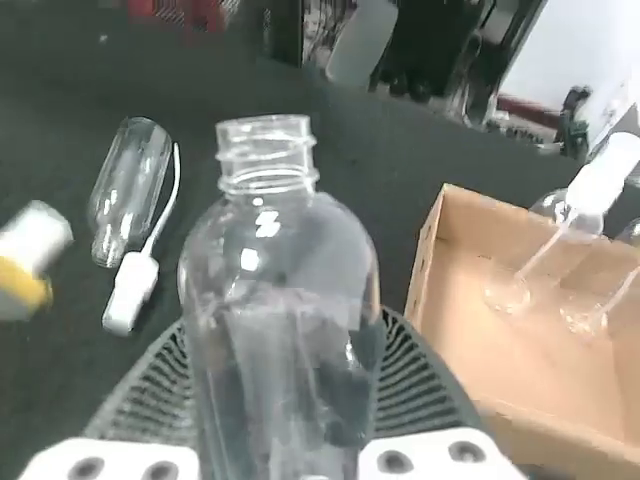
(1) The spot at column 523, row 333 is how far from the brown cardboard box at column 430, row 251? Roughly is fine.
Solution: 9 centimeters
(2) Where along the depth axis is the spot at column 523, row 333, counting from the camera? Roughly is fine.
Solution: 32 centimeters
(3) How far does the brown cardboard box at column 430, row 251 lie from the point of view of this shot? Roughly is fine.
Solution: 29 centimeters
(4) Which one is closer to the lens, the spot at column 123, row 462 or the spot at column 538, row 132, in this image?
Solution: the spot at column 123, row 462
(5) dist the spot at column 46, row 55 to the spot at column 504, row 254? Roughly is fine.
Solution: 42 centimeters
